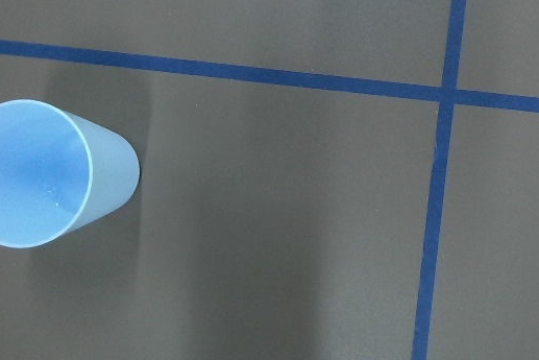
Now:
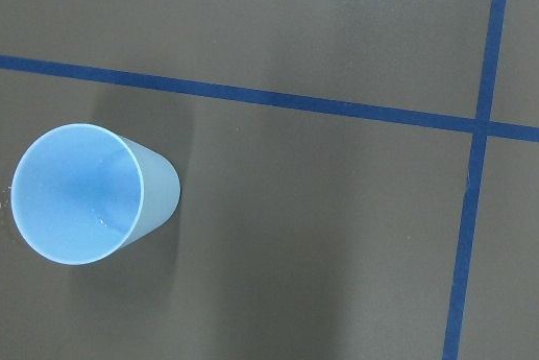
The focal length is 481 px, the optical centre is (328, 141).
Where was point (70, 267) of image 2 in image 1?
[28, 253]
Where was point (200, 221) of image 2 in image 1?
[162, 201]
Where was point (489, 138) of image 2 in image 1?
[456, 106]
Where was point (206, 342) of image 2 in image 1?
[173, 325]
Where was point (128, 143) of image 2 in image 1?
[76, 120]
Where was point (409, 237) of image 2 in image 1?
[377, 210]
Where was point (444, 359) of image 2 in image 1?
[416, 331]
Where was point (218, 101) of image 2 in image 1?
[176, 76]
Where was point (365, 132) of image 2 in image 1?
[329, 103]
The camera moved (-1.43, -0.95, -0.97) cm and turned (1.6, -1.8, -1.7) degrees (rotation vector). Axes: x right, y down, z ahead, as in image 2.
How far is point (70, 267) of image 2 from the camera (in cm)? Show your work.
Match in image 1: (28, 253)
Lens distortion: small
Corrected for the turn = (28, 253) rotated by (-1.6, 1.8, 1.7) degrees = (43, 256)
Disparity in x = 43 - 70 = -27 px
Pixels from centre = 43 - 328 = -285 px
Depth = (focal length * move right - pixels from centre * move ahead) / disparity = (481 * (-1.43) - (-285) * (-0.97)) / (-27) = (-687.83 - 276.45) / (-27) = -964.28 / (-27) = 35.7 cm
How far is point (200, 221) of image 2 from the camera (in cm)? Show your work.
Match in image 1: (162, 201)
Lens distortion: small
Corrected for the turn = (162, 201) rotated by (-1.6, 1.8, 1.7) degrees = (176, 209)
Disparity in x = 176 - 200 = -24 px
Pixels from centre = 176 - 328 = -152 px
Depth = (focal length * move right - pixels from centre * move ahead) / disparity = (481 * (-1.43) - (-152) * (-0.97)) / (-24) = (-687.83 - 147.44) / (-24) = -835.27 / (-24) = 34.8 cm
